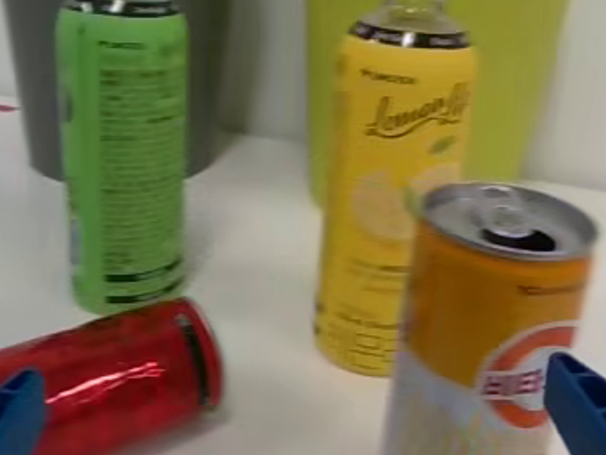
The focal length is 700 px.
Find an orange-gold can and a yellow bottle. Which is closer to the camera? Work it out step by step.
Orange-gold can: pixel (467, 432), depth: about 20.6 cm
Yellow bottle: pixel (405, 88), depth: about 29.0 cm
Compare the depths: 20.6 < 29.0
Answer: orange-gold can
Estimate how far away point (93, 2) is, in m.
0.326
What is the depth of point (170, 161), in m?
0.358
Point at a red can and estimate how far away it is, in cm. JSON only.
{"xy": [95, 388], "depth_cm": 25.6}
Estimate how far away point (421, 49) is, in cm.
28.9
